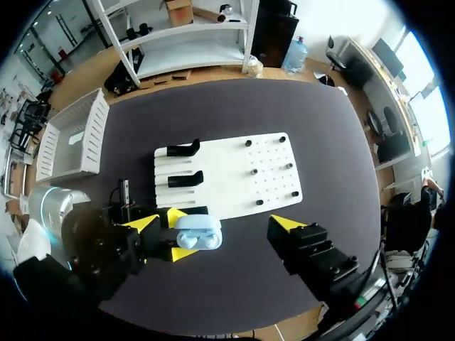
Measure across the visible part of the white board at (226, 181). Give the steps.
Physical span ≈ 15.8 cm
Endpoints: (221, 139), (231, 217)
Apparent span = √((231 − 221)² + (217 − 139)²) = 79 px
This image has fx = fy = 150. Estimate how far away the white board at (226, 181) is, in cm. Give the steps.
Depth = focal length × physical span / apparent span = 150 × 15.8 / 79 = 30.0 cm
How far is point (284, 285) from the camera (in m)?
0.232
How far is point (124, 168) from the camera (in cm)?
30.0
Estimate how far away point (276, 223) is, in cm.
9.4
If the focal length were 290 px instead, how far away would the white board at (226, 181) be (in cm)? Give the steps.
Depth = focal length × physical span / apparent span = 290 × 15.8 / 79 = 58.0 cm
